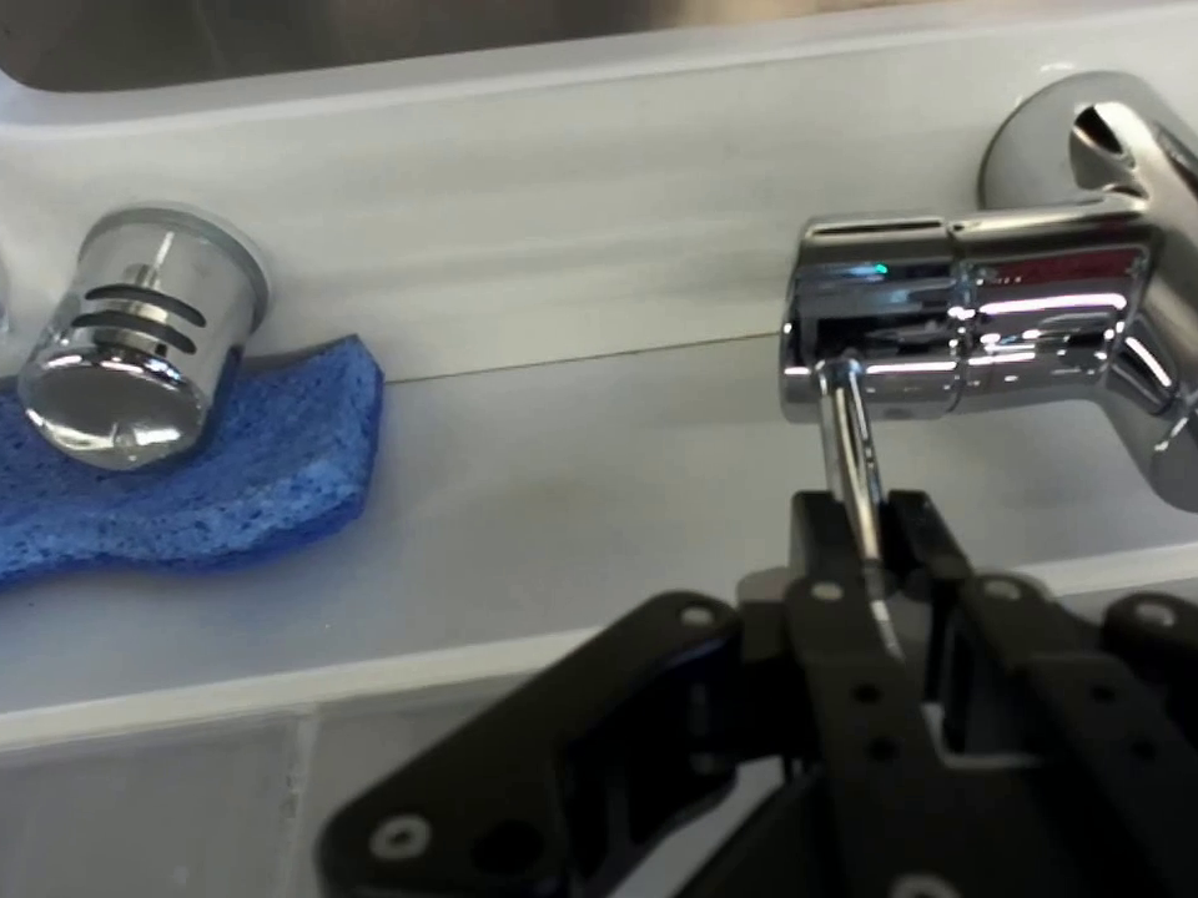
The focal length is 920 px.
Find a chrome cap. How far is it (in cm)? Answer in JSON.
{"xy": [119, 387], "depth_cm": 20.8}
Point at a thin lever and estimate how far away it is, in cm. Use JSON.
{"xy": [846, 429], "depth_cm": 18.9}
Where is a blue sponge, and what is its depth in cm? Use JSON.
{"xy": [300, 437], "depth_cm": 23.8}
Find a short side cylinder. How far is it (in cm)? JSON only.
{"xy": [947, 319], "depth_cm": 20.1}
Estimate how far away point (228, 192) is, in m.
0.237
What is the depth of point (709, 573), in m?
0.234
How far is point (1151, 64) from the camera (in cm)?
24.4
